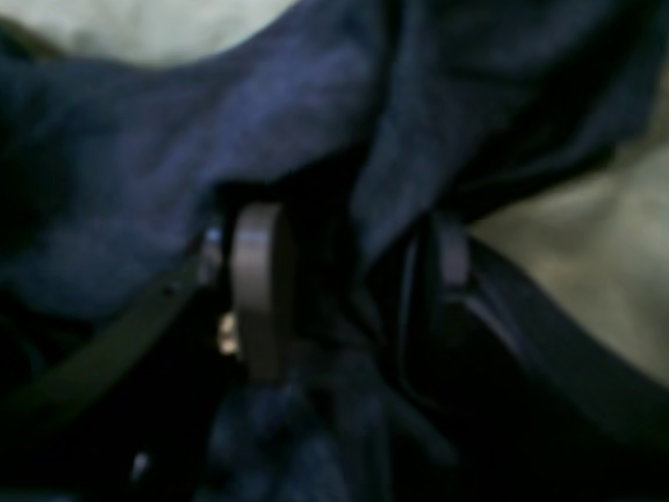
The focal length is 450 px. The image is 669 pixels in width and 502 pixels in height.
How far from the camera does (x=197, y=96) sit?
114 mm

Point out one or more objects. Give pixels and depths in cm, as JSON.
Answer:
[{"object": "T-shirt", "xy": [148, 139], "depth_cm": 11.7}]

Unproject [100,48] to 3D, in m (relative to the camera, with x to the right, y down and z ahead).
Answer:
(-0.074, -0.064, 0.144)

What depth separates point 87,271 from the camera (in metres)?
0.118

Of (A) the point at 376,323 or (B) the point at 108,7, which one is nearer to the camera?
(A) the point at 376,323

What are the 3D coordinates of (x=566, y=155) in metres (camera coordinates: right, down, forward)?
(0.052, -0.021, 0.099)

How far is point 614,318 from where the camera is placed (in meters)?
0.113

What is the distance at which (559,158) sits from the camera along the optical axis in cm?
10.0

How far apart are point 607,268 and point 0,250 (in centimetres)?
16.1

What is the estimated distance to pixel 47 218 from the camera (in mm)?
123

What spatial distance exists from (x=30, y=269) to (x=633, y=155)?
0.507 ft

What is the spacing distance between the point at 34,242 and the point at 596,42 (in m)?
0.146

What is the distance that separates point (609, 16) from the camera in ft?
0.312

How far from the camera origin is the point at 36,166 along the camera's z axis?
0.123 meters

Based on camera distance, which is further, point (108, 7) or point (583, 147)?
point (108, 7)

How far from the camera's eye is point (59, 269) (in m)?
0.119

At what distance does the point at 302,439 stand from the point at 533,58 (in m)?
0.101
